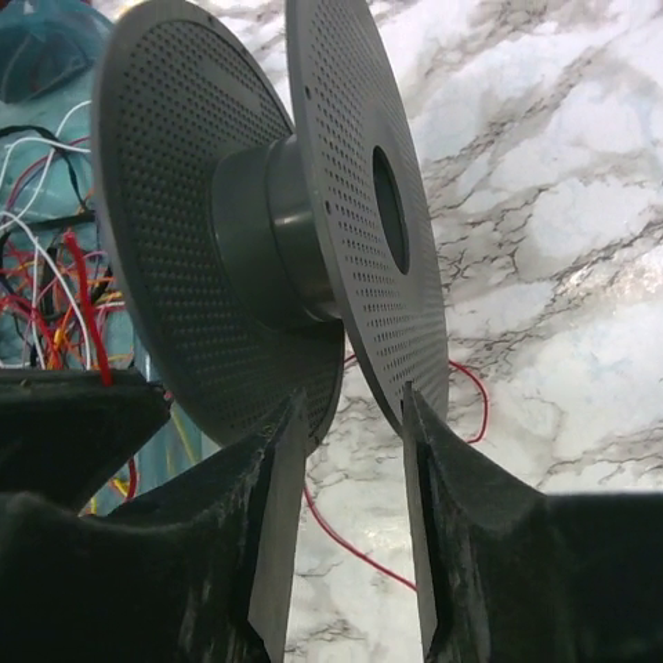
jaw tips to the dark grey perforated plastic spool @ (184,100) forward along the gripper's pointing direction: 10 centimeters
side shift to align with the dark grey perforated plastic spool @ (184,100): Left: 6 centimeters
